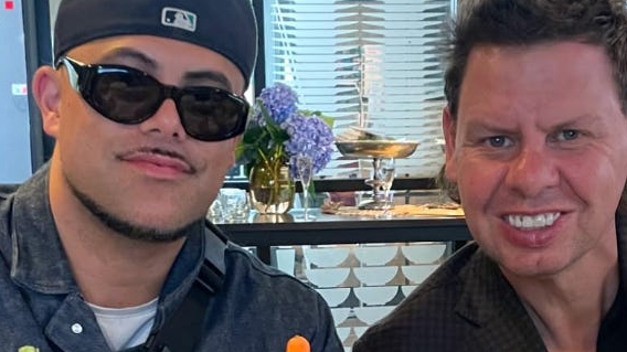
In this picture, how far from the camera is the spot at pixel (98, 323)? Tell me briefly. Roughly 1.22 metres.
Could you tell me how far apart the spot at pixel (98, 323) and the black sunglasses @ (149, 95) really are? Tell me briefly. Roughly 0.19 metres in a straight line.
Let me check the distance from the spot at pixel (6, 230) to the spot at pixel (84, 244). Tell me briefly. Just about 0.06 metres.
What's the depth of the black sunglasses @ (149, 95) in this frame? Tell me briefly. It's roughly 1.21 metres from the lens.
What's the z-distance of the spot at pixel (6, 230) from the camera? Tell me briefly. The spot at pixel (6, 230) sits about 1.23 metres away.
